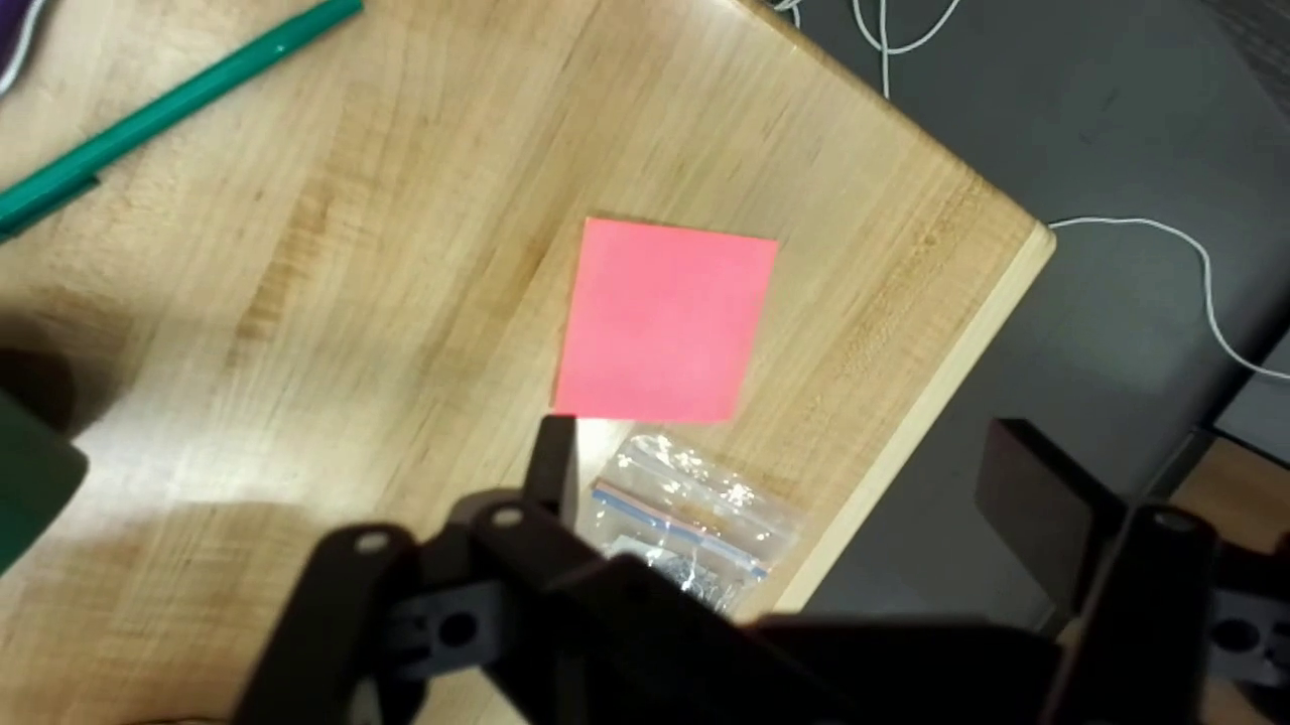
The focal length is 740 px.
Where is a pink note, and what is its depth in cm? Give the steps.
Pixel: (669, 288)
Endpoints: (648, 419), (682, 229)
Apparent size = √((682 − 648)² + (419 − 229)²) = 193 px
Actual size ≈ 7.7 cm
Depth = focal length × actual size / apparent size = 740 × 7.7 / 193 = 29.5 cm
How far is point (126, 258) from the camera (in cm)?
21.6
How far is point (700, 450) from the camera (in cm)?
31.3
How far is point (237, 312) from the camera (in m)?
0.23
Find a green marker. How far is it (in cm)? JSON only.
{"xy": [65, 179], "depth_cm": 20.0}
